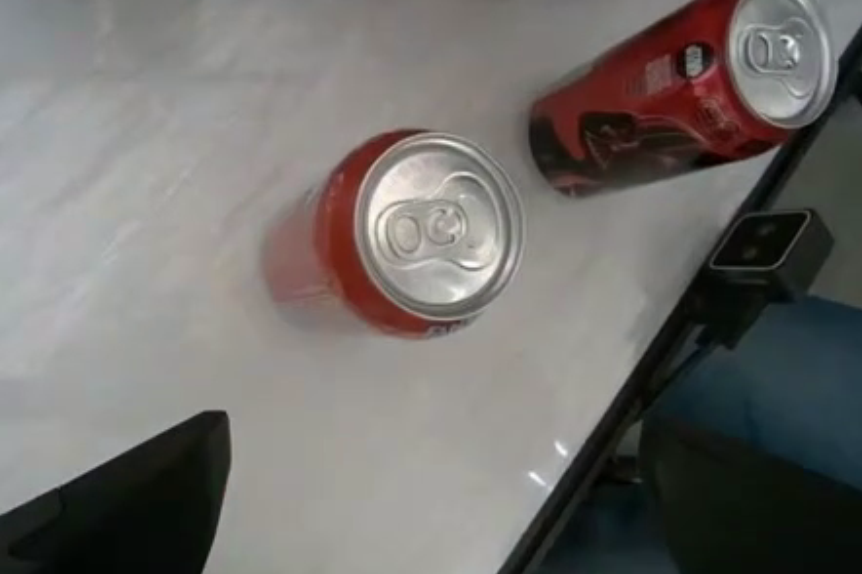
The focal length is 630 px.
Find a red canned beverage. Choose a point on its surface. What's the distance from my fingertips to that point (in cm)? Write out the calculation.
Where the fingertips would meet: pixel (430, 437), depth ~ 11.0 cm
Red canned beverage: pixel (703, 92), depth ~ 22.5 cm
Ahead = object depth - fingertip depth = 22.5 - 11.0 = 11.5 cm
Right of the fingertips ~ 10.9 cm
Down from the fingertips ~ -10.3 cm
Distance = sqrt(ahead**2 + right**2 + down**2) = sqrt(11.5**2 + 10.9**2 + (-10.3)**2) = 18.9 cm
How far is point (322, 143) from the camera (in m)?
0.29
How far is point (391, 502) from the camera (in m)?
0.31
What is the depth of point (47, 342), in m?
0.26
